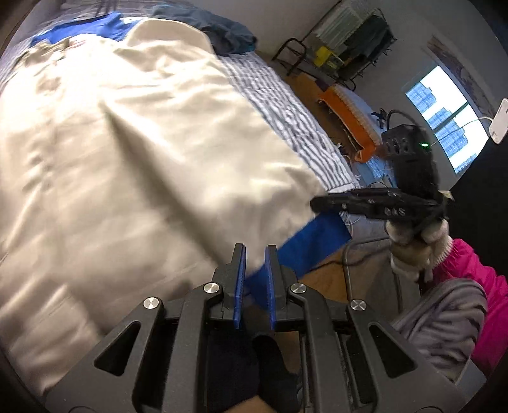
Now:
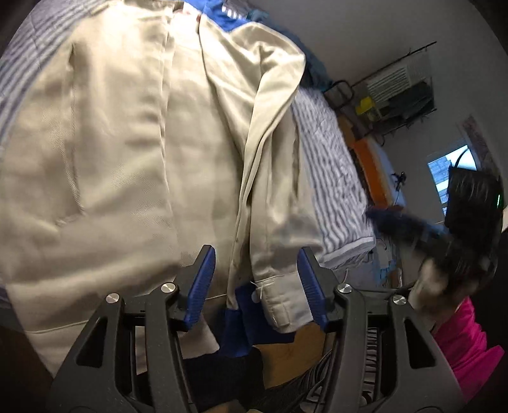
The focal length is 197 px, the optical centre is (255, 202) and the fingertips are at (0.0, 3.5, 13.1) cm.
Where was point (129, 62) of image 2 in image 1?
[24, 121]
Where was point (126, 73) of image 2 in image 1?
[22, 131]
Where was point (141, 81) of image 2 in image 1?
[32, 132]
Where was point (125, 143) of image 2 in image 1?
[21, 190]
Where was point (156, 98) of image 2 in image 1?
[39, 141]
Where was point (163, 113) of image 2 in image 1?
[48, 150]
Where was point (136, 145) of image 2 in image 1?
[27, 189]
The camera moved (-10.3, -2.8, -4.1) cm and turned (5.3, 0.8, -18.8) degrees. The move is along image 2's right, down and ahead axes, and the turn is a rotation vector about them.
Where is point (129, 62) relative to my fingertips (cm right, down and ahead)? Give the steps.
Match in image 1: (24, 121)
Lens distortion: too large to triangulate
Depth by eye: about 13.3 cm
Right of the camera: about -13.1 cm
Down from the camera: about -14.6 cm
Offset = (right, down, depth) - fingertips = (-13.1, -14.6, 13.3) - (0.0, 3.5, 13.1) = (-13.1, -18.1, 0.2) cm
If I closed now, would that point be between the fingertips? no
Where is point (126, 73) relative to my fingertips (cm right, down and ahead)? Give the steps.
Match in image 1: (22, 131)
Lens distortion: too large to triangulate
Depth by eye: about 12.8 cm
Right of the camera: about -12.5 cm
Down from the camera: about -12.5 cm
Offset = (right, down, depth) - fingertips = (-12.5, -12.5, 12.8) - (0.0, 3.5, 13.1) = (-12.5, -16.0, -0.3) cm
If I closed now, would that point be between the fingertips? no
